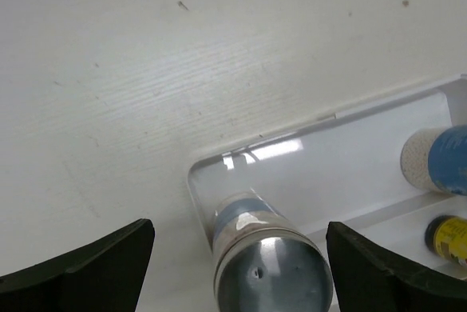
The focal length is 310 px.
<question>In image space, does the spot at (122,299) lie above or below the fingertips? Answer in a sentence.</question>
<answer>In the picture, the spot at (122,299) is below the fingertips.</answer>
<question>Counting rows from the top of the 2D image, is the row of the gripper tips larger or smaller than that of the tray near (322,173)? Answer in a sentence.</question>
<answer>The row number is larger for the gripper tips.</answer>
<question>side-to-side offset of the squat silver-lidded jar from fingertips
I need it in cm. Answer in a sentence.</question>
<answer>That's 1.7cm right.</answer>
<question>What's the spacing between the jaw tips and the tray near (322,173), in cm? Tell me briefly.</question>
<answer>About 17.1cm.</answer>
